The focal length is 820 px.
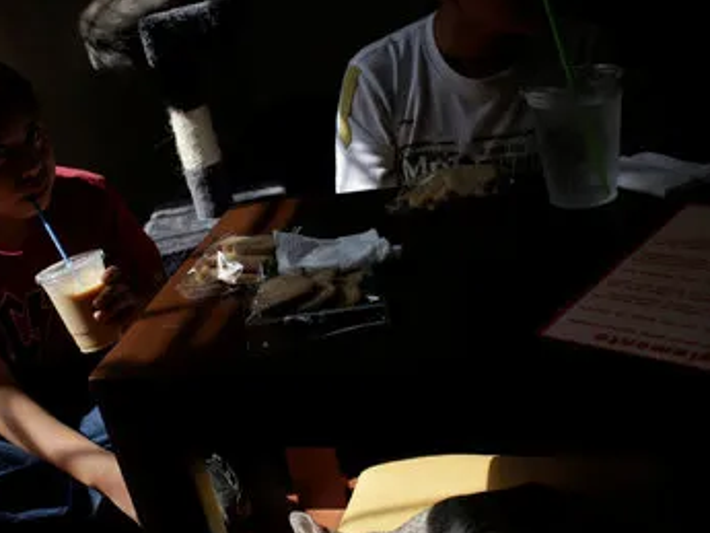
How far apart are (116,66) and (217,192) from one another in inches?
18.1

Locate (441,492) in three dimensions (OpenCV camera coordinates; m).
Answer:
(0.15, 0.39, 1.43)

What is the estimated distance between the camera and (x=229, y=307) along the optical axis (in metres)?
1.03

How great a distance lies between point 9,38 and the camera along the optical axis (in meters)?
2.30

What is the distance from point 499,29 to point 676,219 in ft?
2.14

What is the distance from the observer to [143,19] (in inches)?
84.9

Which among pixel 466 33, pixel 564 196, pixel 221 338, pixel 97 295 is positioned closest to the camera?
pixel 221 338

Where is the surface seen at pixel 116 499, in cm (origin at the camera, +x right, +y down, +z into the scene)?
(-42, 41, 138)

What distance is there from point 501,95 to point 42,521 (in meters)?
1.30

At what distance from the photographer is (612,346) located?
0.81 m

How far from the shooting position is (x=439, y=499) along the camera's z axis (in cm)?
141

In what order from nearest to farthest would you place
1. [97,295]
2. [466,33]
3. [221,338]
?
[221,338]
[97,295]
[466,33]

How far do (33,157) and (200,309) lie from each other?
65 cm

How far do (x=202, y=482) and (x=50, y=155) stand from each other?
82 cm

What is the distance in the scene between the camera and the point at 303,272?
1.03 meters

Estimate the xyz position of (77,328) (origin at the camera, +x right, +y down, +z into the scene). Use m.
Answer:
(-0.50, 0.11, 1.42)

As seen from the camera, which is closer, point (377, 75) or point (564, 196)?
point (564, 196)

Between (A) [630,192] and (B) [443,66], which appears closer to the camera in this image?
(A) [630,192]

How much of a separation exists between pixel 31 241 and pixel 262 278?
0.81 metres

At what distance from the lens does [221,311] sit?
1028 millimetres

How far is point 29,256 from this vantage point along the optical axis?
1.66 m

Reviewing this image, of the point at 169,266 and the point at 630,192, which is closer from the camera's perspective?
the point at 630,192

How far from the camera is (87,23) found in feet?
7.52
